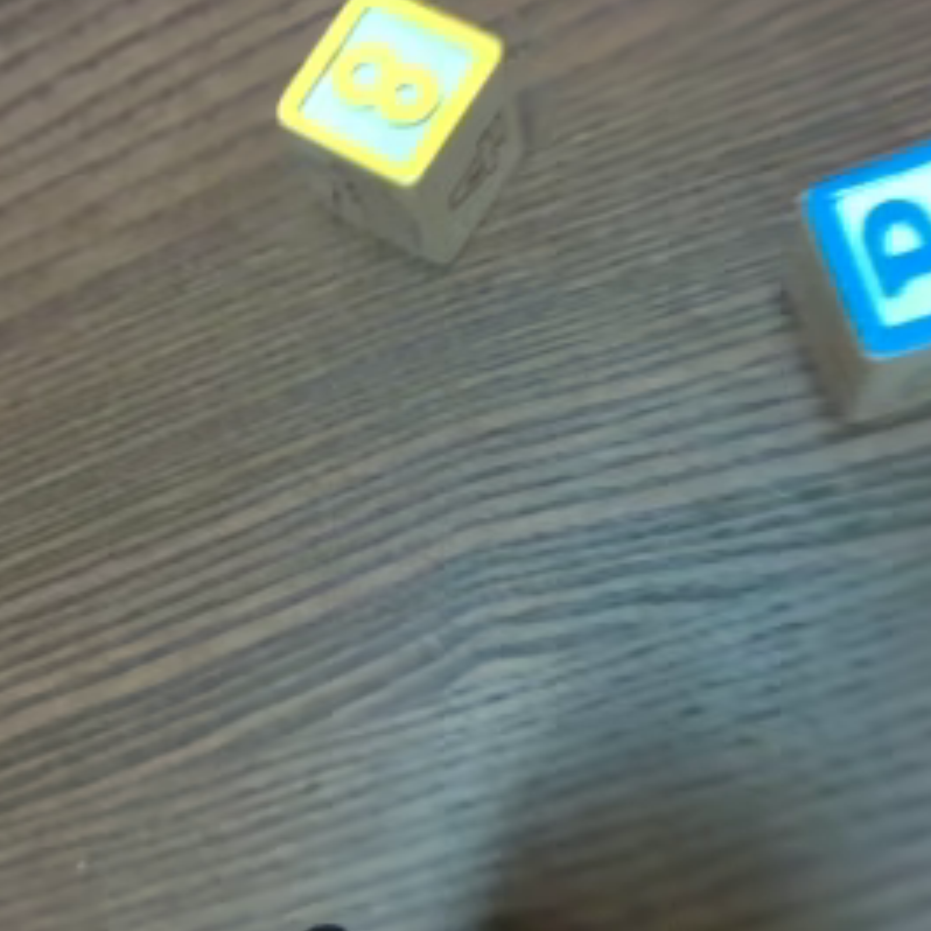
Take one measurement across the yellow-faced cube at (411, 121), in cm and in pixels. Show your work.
True size ≈ 3.9 cm
Edge pixels: (313, 56), (502, 182)
Size in the image = √((502 - 313)² + (182 - 56)²) = 227 px
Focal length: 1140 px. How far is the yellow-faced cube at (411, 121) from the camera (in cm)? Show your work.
Distance = focal length × true size / size in the image = 1140 × 3.9 / 227 = 19.6 cm
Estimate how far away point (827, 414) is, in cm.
18.9
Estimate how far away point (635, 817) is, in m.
0.18
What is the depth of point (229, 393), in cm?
21.4
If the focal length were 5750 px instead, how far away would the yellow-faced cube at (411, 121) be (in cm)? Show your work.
Distance = focal length × true size / size in the image = 5750 × 3.9 / 227 = 98.8 cm
